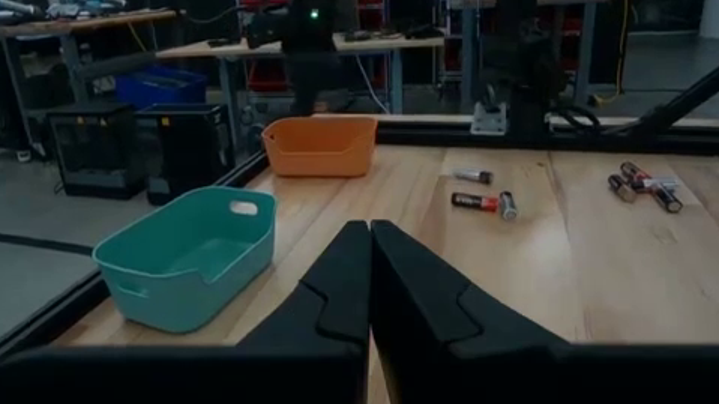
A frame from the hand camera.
(1) In the image from the wrist camera, what shift lines the gripper up on the teal bin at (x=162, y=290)? [millimetres] Answer in JSON. Positive means right and up.
Solution: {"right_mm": -130, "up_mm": -162}
(2) Given the gripper's current pointing direction, how far ahead of the fingertips is the teal bin? [millimetres] Answer in JSON.
Solution: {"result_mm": 211}
